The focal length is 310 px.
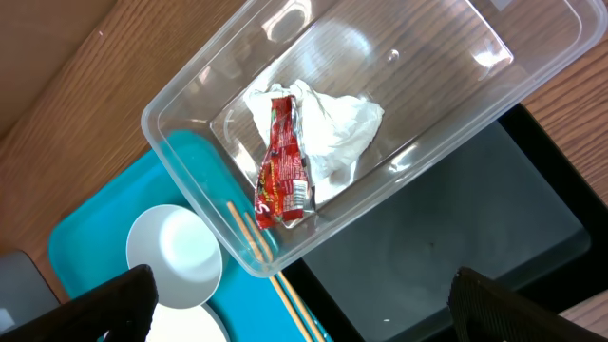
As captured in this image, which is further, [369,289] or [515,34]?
[369,289]

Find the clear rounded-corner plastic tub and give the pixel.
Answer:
(428, 85)

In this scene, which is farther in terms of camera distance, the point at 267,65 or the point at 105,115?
the point at 105,115

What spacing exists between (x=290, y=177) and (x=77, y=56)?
1.091ft

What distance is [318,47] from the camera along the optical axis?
32.9 centimetres

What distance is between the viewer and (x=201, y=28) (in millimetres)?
358

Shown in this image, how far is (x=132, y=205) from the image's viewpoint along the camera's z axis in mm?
400

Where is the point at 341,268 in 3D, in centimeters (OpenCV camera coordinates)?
(4.5, 11.1, 34.6)

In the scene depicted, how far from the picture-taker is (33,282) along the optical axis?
0.440m

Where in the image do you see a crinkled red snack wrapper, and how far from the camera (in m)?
(283, 176), 0.318 m

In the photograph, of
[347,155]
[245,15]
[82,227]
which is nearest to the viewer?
[245,15]

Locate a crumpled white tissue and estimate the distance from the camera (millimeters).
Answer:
[332, 133], 311 millimeters

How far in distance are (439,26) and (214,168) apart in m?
0.286

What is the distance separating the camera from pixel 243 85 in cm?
34.7

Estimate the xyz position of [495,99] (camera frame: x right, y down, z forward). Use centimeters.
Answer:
(15.0, -5.4, 23.6)

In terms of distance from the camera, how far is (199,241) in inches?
14.89

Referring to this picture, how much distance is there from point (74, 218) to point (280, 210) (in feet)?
0.993

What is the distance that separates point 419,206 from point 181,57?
1.053ft

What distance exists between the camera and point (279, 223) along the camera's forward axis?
0.358 metres

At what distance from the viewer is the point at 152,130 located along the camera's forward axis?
10.85 inches
